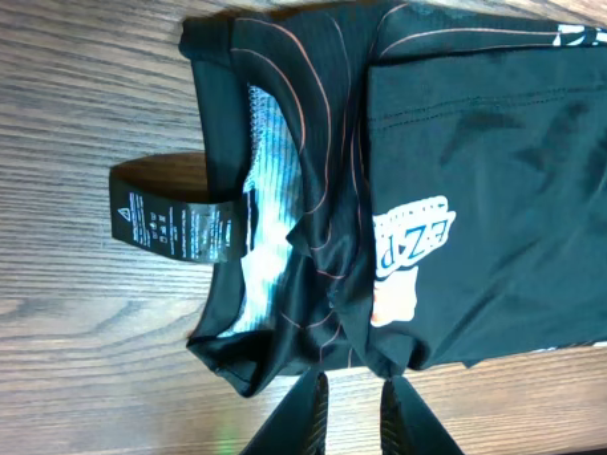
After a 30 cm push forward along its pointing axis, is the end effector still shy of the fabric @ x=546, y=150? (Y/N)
N
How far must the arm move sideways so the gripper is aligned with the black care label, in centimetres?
left by 5.8 cm
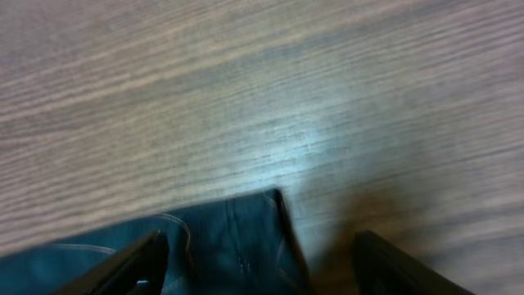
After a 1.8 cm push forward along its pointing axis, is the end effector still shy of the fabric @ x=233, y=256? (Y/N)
N
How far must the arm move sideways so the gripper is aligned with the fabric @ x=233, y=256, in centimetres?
left by 1.0 cm
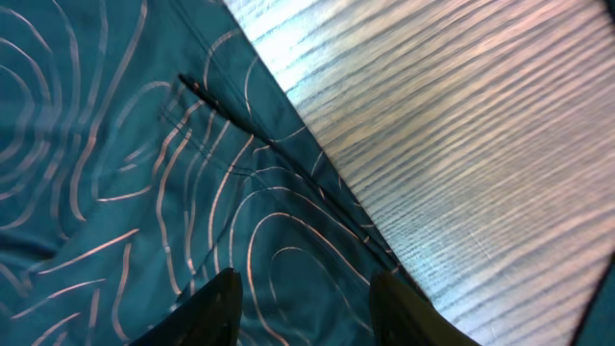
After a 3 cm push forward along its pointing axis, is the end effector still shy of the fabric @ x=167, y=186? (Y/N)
Y
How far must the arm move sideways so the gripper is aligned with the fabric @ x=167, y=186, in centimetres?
left by 7.1 cm
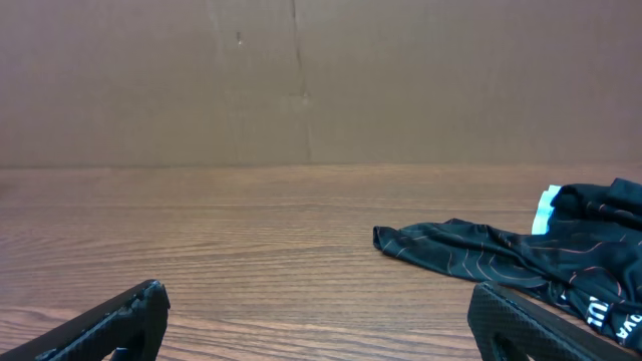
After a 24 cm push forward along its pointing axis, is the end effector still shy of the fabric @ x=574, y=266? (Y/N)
N
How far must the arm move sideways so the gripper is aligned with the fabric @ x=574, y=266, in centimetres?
right by 24.7 cm
